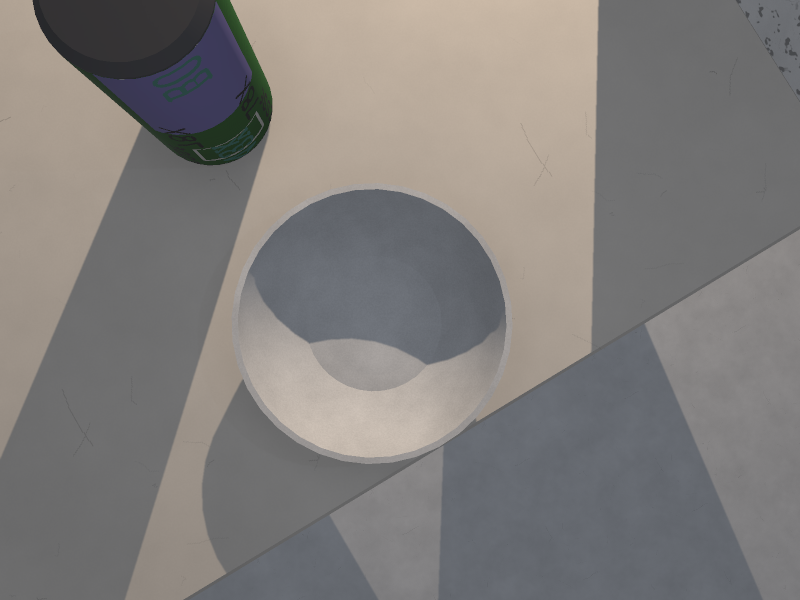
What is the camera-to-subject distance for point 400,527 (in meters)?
1.112

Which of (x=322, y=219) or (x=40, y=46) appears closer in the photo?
(x=322, y=219)

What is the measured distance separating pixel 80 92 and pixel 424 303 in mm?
222

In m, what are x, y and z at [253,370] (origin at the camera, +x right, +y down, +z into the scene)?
(-0.071, 0.034, 0.302)

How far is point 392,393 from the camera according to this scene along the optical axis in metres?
0.329

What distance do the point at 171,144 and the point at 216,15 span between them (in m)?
0.093

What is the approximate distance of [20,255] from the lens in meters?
0.335

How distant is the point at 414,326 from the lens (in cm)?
33.4

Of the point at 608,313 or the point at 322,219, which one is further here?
the point at 608,313

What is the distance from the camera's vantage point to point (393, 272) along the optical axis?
1.099ft

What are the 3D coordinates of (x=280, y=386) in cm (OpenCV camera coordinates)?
(-6.0, 4.4, 31.2)

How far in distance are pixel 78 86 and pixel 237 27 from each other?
13.7cm

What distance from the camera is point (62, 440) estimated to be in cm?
33.0

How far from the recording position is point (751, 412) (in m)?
1.139

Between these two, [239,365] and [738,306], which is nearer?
[239,365]

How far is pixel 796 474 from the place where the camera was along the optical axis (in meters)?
1.134

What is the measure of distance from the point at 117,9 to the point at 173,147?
96 mm
